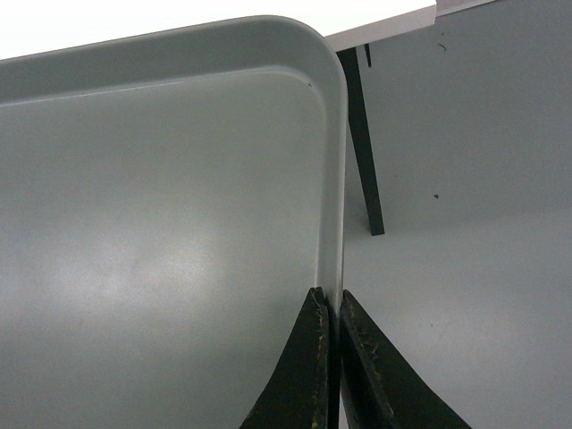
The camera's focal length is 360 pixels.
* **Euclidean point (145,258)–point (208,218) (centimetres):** 2.5
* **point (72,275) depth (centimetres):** 12.4
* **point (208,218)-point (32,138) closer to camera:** point (208,218)
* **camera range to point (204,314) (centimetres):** 11.0
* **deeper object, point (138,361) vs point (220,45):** point (220,45)
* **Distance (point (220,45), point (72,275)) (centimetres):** 9.8
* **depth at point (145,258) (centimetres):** 12.0
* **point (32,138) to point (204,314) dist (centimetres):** 11.5
